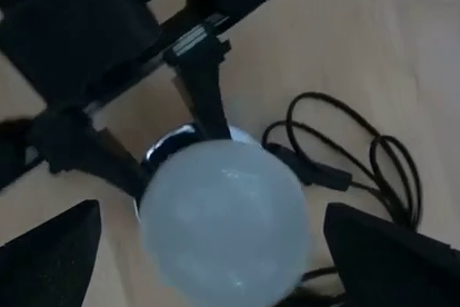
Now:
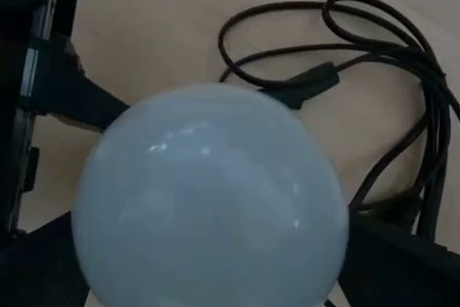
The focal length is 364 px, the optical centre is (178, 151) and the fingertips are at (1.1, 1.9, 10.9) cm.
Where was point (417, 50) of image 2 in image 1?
[409, 214]
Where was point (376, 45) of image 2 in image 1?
[388, 189]
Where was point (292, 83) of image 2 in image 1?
[315, 166]
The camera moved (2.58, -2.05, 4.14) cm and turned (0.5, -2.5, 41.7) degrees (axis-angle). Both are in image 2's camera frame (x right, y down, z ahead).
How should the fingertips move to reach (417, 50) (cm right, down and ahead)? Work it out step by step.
Match in image 1: (409, 214)
Lens distortion: small, but the shift is too small to rely on once the turn is undone
Estimated depth ~ 22.7 cm
Right of the camera ~ 15.1 cm
Down from the camera ~ -6.4 cm
From the fingertips = (right, down, depth) - fingertips = (15.1, -6.4, 22.7) - (1.1, 1.9, 10.9) = (14.0, -8.3, 11.8) cm
Between the fingers? no
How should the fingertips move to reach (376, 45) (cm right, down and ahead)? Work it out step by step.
Match in image 1: (388, 189)
Lens distortion: small
With the camera's turn undone = (388, 189) rotated by (-0.5, 2.5, -41.7) degrees = (380, 34)
Parallax in y = 34 - 45 = -11 px
Pixels from centre = 34 - 151 = -117 px
Depth = (focal length * move down - pixels from centre * move ahead) / parallax = (364 * (-2.05) - (-117) * 4.14) / (-11) = (-746.2 - (-484.38)) / (-11) = -261.82 / (-11) = 23.8 cm
Right of the camera ~ 13.1 cm
Down from the camera ~ -7.0 cm
From the fingertips = (right, down, depth) - fingertips = (13.1, -7.0, 23.8) - (1.1, 1.9, 10.9) = (12.0, -8.9, 12.9) cm
Between the fingers? no
